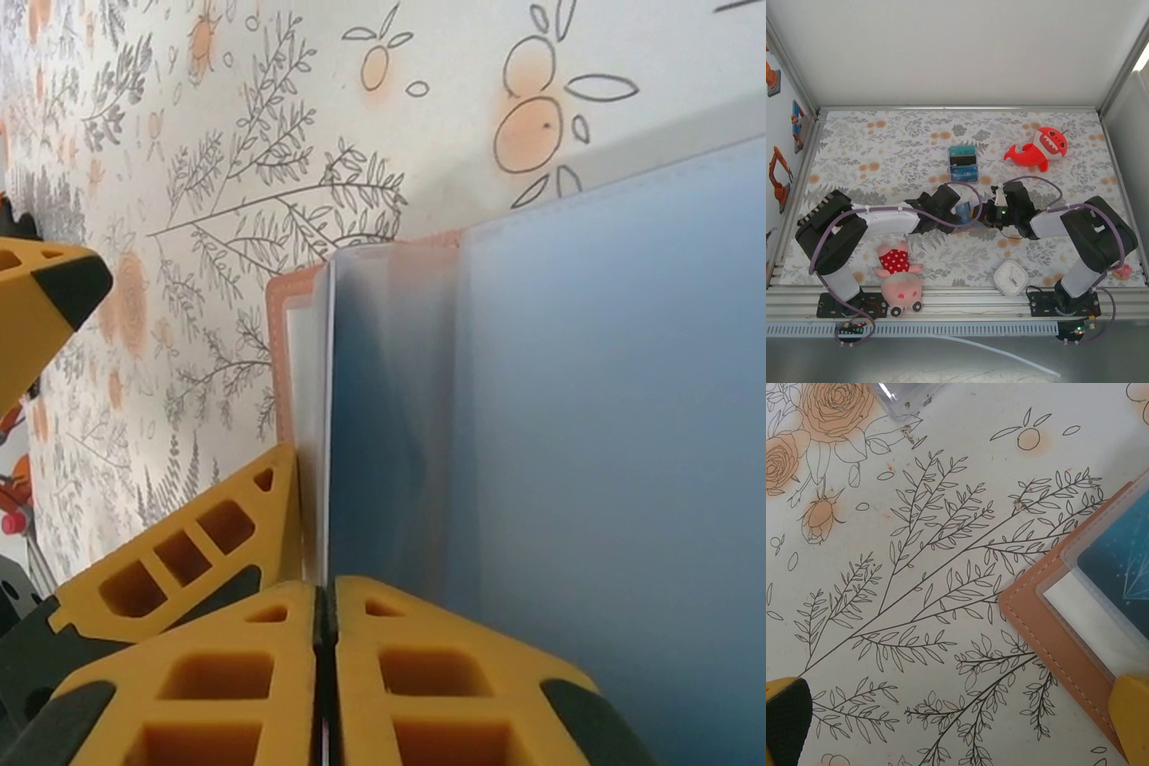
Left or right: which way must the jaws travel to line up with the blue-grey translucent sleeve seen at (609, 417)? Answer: Right.
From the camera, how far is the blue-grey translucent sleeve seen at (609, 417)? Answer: 0.087 m.
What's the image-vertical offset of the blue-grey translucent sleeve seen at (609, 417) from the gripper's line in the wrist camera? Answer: 0.029 m up.
